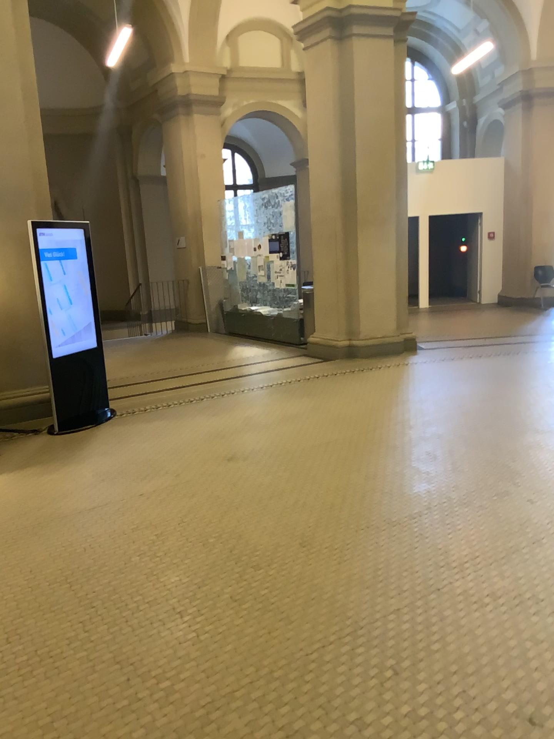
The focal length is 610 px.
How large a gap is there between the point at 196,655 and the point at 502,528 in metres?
1.74

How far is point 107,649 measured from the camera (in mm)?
2359

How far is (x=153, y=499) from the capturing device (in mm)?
3770

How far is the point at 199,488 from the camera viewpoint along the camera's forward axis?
12.9 ft

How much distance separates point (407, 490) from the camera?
3.71m

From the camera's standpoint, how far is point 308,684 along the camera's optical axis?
2.12 metres

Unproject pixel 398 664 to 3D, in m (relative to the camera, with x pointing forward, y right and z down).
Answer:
(2.19, 0.44, 1.09)

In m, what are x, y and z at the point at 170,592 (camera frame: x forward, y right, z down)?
(2.74, -0.47, 1.03)

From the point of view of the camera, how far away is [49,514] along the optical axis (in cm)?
364

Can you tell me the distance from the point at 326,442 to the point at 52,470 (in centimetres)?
202

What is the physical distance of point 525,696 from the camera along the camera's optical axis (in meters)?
2.02

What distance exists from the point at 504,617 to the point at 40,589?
80.3 inches

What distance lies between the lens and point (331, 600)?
8.54ft

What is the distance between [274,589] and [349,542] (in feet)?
1.80

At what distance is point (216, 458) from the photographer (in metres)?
4.43

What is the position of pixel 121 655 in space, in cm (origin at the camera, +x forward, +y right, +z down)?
(232, -59, 112)
